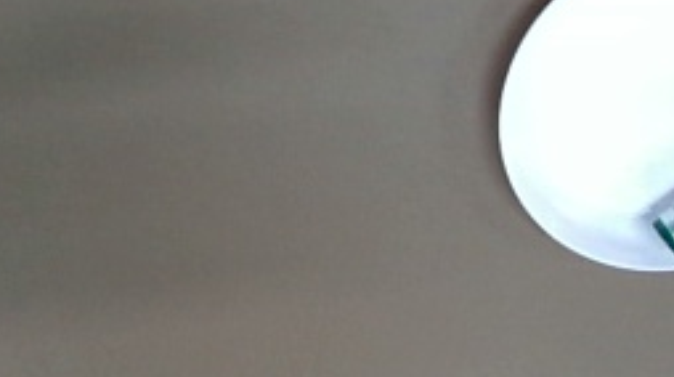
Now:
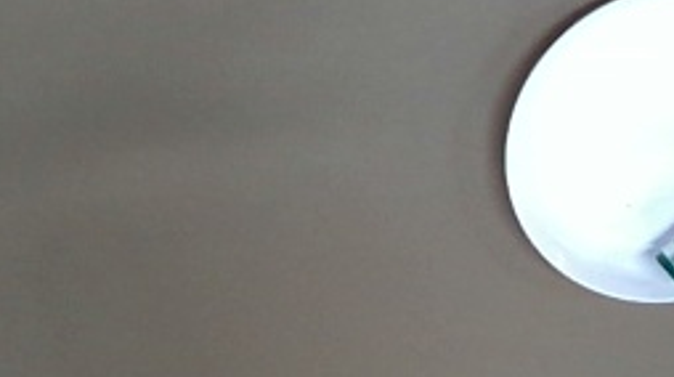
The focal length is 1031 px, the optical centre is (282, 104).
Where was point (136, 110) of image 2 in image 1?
[99, 45]
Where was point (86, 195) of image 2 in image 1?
[43, 135]
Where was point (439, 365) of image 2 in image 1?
[416, 324]
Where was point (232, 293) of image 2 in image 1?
[199, 243]
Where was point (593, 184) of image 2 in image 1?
[592, 144]
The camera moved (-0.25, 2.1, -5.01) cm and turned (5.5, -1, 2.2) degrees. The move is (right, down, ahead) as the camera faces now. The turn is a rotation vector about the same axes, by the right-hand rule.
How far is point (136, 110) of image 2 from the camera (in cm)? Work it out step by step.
Same point in image 1: (99, 45)
Lens distortion: small
With the camera's turn undone = (99, 45) rotated by (-5.5, 1, -2.2) degrees = (117, 151)
Shift in y = 151 − 110 = 41 px
Pixels from centre = 151 − 104 = 47 px
Depth = (focal length × move down − pixels from centre × move ahead) / shift = (1031 × 2.1 − 47 × (-5.01)) / 41 = (2165.1 − (-235.47)) / 41 = 2400.57 / 41 = 58.6 cm
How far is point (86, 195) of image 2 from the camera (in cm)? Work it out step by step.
Same point in image 1: (43, 135)
Lens distortion: small
With the camera's turn undone = (43, 135) rotated by (-5.5, 1, -2.2) degrees = (63, 243)
Shift in y = 243 − 195 = 48 px
Pixels from centre = 243 − 104 = 139 px
Depth = (focal length × move down − pixels from centre × move ahead) / shift = (1031 × 2.1 − 139 × (-5.01)) / 48 = (2165.1 − (-696.39)) / 48 = 2861.49 / 48 = 59.6 cm
